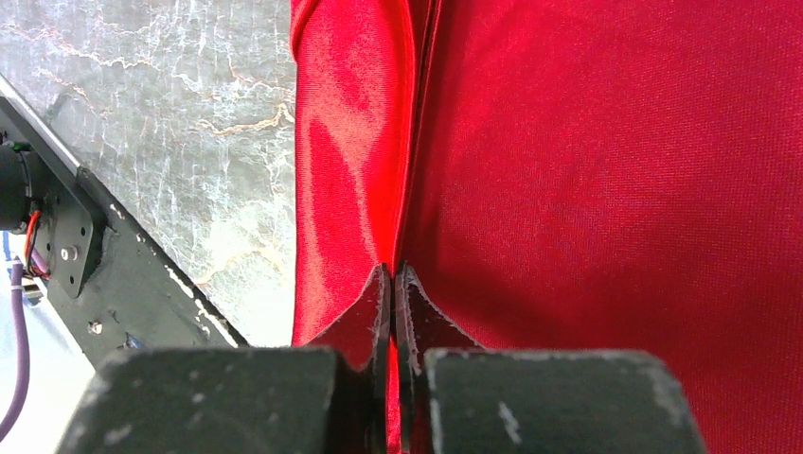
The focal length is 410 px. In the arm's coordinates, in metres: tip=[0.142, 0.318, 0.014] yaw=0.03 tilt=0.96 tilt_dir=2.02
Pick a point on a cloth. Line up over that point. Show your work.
Cloth: pixel (550, 144)
Spot straight below the gripper: (404, 272)
Offset right in the picture ≈ 0.053 m
Offset up in the picture ≈ 0.042 m
Picture right, in the arm's axes = (cos(yaw), sin(yaw)) = (cos(0.03), sin(0.03)) = (1.000, 0.030)
Picture up, in the arm's axes = (-sin(yaw), cos(yaw)) = (-0.030, 1.000)
Move = offset right × picture right + offset up × picture up = 0.053 × (1.000, 0.030) + 0.042 × (-0.030, 1.000) = (0.052, 0.044) m
Target = tip + move = (0.142, 0.318) + (0.052, 0.044) = (0.194, 0.362) m
Distance to move = √(0.052² + 0.044²) = 0.068 m
Lined up already (within 0.02 m)? 0.068 ≥ 0.02, so no
